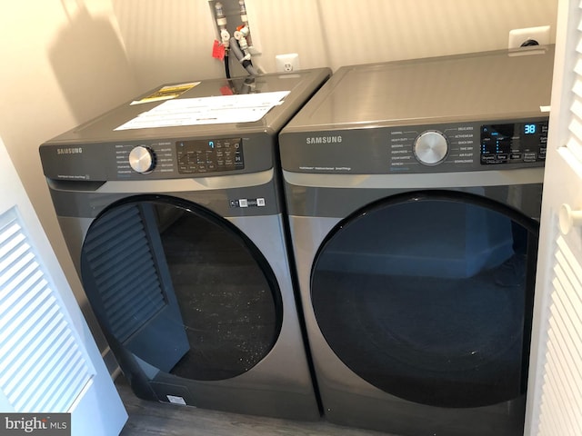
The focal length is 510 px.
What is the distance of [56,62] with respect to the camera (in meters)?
1.49

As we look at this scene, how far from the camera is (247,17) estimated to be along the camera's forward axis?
5.13 feet

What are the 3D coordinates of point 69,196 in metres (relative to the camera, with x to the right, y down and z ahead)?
(-0.52, -0.05, 1.20)

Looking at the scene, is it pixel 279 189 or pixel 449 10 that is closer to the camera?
pixel 279 189

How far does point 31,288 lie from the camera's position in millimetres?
1113

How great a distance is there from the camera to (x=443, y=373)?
1.10 metres

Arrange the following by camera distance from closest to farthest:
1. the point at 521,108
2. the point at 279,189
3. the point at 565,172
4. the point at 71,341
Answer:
the point at 565,172
the point at 521,108
the point at 279,189
the point at 71,341

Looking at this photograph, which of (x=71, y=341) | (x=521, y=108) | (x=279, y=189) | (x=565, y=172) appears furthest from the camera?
(x=71, y=341)

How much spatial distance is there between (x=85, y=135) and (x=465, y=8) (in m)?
1.05

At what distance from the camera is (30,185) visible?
4.59 feet

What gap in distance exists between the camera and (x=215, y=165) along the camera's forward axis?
1042 millimetres

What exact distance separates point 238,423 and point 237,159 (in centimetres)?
82

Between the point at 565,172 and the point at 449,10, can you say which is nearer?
the point at 565,172

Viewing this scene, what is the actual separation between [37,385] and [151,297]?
1.02 feet

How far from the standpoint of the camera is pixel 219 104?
4.09ft

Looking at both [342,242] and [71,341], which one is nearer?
[342,242]

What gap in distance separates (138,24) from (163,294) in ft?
3.20

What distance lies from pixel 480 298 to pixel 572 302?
0.28 m

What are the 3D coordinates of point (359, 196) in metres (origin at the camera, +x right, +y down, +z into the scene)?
(0.13, -0.04, 0.97)

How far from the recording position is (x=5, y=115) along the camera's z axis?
1320 mm

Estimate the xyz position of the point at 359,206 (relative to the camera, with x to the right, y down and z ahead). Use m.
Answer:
(0.13, -0.02, 0.98)

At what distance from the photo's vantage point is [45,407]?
3.72 feet

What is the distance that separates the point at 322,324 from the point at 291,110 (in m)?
0.48
